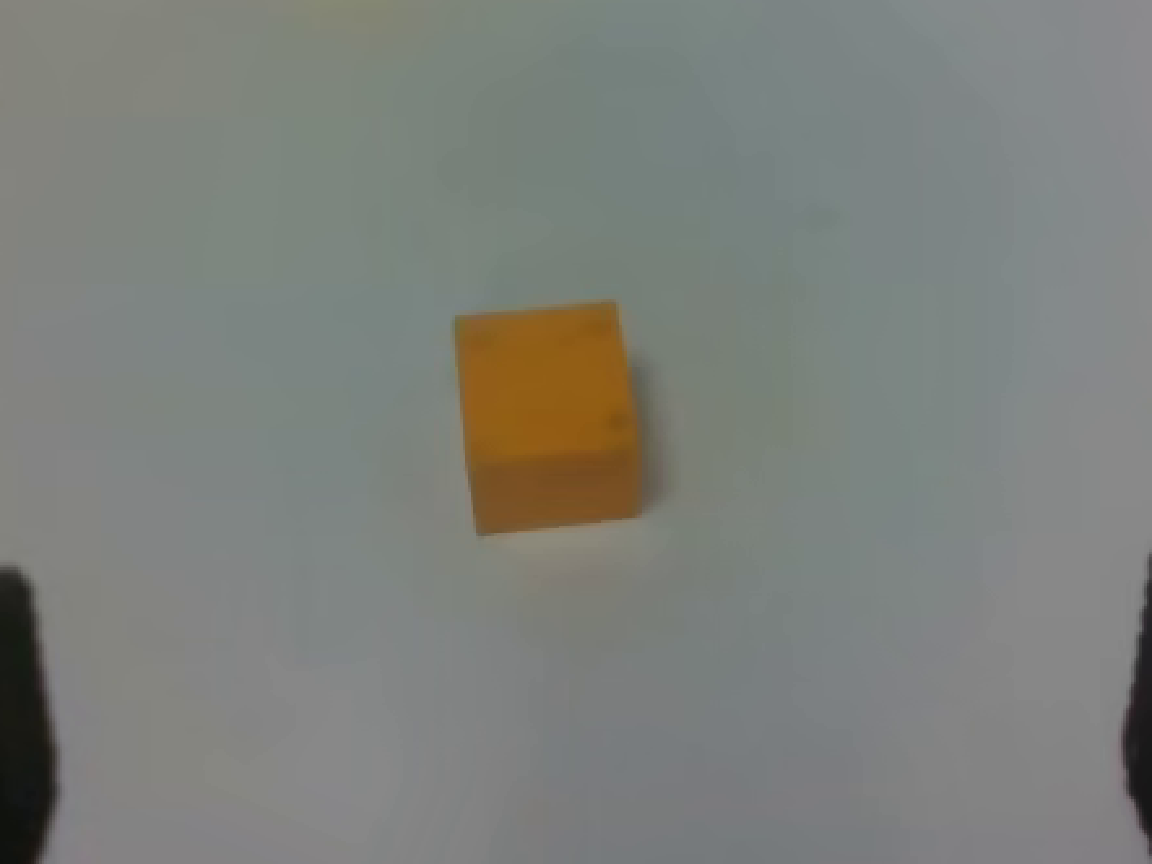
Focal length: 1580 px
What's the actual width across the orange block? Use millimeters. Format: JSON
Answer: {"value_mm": 40}
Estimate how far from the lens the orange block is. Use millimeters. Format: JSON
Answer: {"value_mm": 358}
